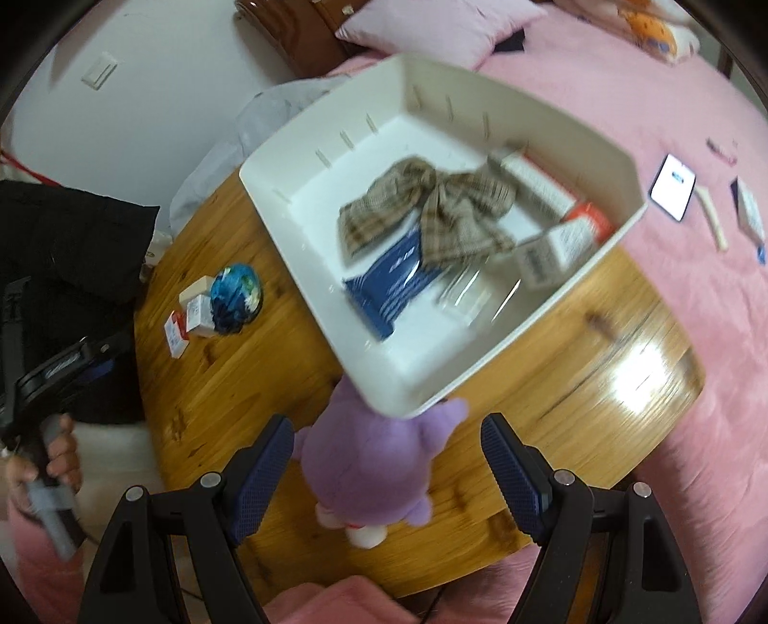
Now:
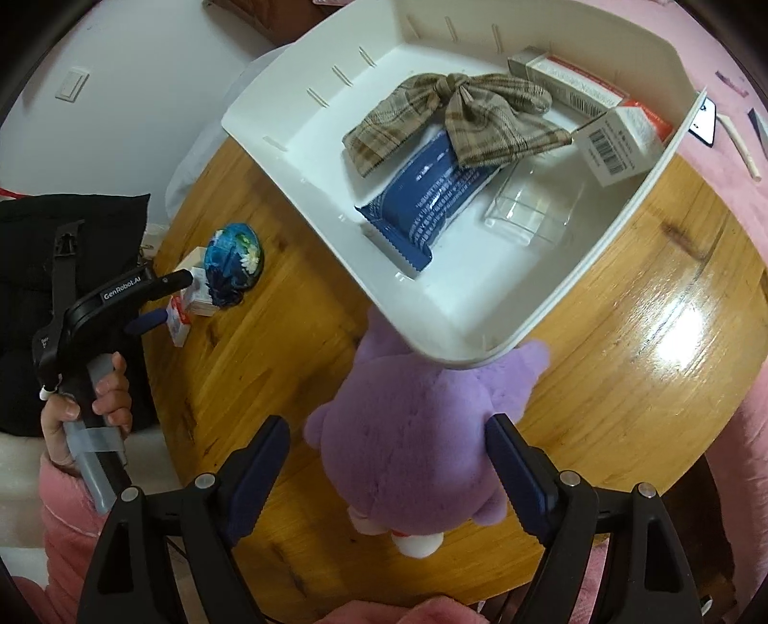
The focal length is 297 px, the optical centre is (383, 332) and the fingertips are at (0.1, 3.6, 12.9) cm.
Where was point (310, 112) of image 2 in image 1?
[316, 170]
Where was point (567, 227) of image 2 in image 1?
[499, 315]
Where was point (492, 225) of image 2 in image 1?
[443, 308]
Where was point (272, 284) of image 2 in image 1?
[268, 323]
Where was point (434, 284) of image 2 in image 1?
[395, 348]
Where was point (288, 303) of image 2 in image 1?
[280, 341]
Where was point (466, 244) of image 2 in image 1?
[423, 319]
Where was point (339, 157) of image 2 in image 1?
[335, 222]
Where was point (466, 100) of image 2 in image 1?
[441, 200]
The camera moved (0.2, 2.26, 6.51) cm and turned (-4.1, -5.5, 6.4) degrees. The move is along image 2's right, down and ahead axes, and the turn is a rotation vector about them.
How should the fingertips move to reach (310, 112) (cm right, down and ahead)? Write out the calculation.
Match in image 1: (316, 170)
Lens distortion: too large to triangulate
Depth ≈ 20.7 cm
Right of the camera ≈ -6.6 cm
Down from the camera ≈ -19.9 cm
Offset = (right, down, depth) - fingertips = (-6.6, -19.9, 20.7) - (0.1, 3.6, 12.9) = (-6.7, -23.5, 7.8) cm
If I closed now, would that point be between the fingertips? no
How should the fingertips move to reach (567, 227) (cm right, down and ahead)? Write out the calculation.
Match in image 1: (499, 315)
Lens distortion: too large to triangulate
Depth ≈ 13.6 cm
Right of the camera ≈ 10.4 cm
Down from the camera ≈ -5.9 cm
Offset = (right, down, depth) - fingertips = (10.4, -5.9, 13.6) - (0.1, 3.6, 12.9) = (10.3, -9.5, 0.7) cm
If I closed now, would that point be between the fingertips? no
